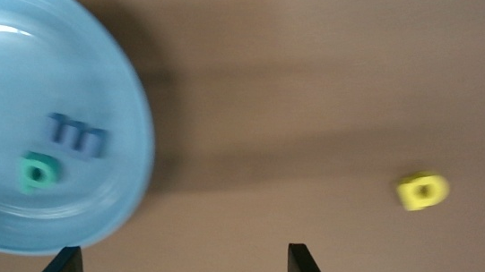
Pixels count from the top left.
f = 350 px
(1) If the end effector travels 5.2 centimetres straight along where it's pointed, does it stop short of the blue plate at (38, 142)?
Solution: yep
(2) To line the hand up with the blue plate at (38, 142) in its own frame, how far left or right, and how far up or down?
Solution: left by 10.7 centimetres / up by 4.0 centimetres
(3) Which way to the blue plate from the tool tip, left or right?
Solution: left
